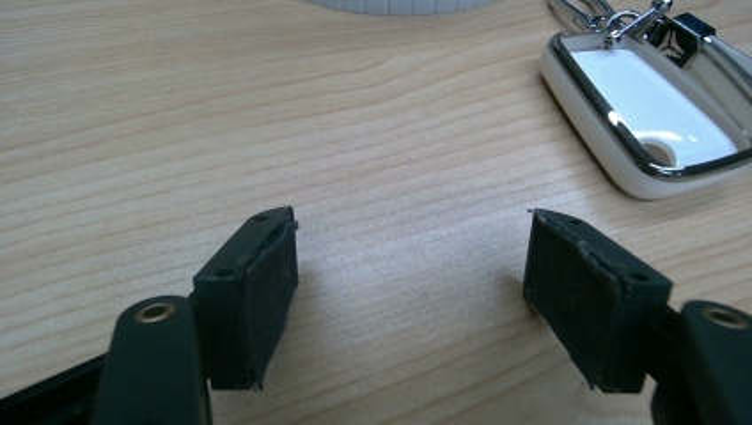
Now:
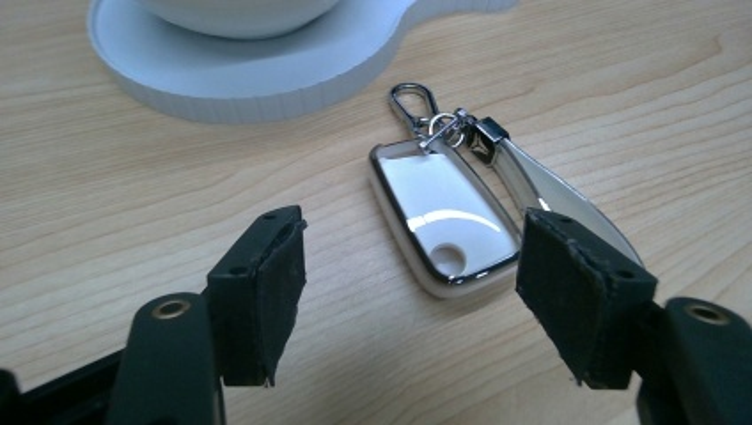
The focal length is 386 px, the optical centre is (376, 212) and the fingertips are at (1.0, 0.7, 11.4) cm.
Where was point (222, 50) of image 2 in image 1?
out of view
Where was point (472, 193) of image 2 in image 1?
[674, 92]
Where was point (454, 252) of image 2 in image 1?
[659, 149]
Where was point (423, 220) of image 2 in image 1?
[619, 115]
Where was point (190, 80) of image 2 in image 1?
out of view
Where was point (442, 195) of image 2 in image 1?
[640, 91]
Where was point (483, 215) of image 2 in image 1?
[691, 114]
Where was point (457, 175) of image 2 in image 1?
[653, 73]
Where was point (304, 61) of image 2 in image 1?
out of view
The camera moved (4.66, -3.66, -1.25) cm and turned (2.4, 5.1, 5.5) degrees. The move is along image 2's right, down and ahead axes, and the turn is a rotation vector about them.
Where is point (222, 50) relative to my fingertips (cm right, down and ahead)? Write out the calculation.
In image 1: out of view, so can't triangulate
Depth: about 19.2 cm
Right of the camera = (x - centre x) * depth / focal length = (222 - 376) * 19.2 / 386 = -7.7 cm
Down from the camera = (y - centre y) * depth / focal length = (50 - 212) * 19.2 / 386 = -8.1 cm
Offset = (right, down, depth) - fingertips = (-7.7, -8.1, 19.2) - (1.0, 0.7, 11.4) = (-8.7, -8.8, 7.8) cm
If I closed now, would that point be between the fingertips? no
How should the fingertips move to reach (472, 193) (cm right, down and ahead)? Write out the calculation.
In image 1: (674, 92)
Lens distortion: small
Corrected for the turn = (674, 92) rotated by (-2.4, -5.1, -5.5) degrees = (608, 92)
Parallax in x = 608 - 472 = 136 px
Pixels from centre = 608 - 376 = 232 px
Depth = (focal length * move right - pixels from centre * move ahead) / parallax = (386 * 4.66 - 232 * (-1.25)) / 136 = (1798.76 - (-290)) / 136 = 2088.76 / 136 = 15.4 cm
Right of the camera = (x - centre x) * depth / focal length = (472 - 376) * 15.4 / 386 = 3.8 cm
Down from the camera = (y - centre y) * depth / focal length = (193 - 212) * 15.4 / 386 = -0.8 cm
Offset = (right, down, depth) - fingertips = (3.8, -0.8, 15.4) - (1.0, 0.7, 11.4) = (2.8, -1.5, 4.0) cm
If I closed now, would that point be between the fingertips? no
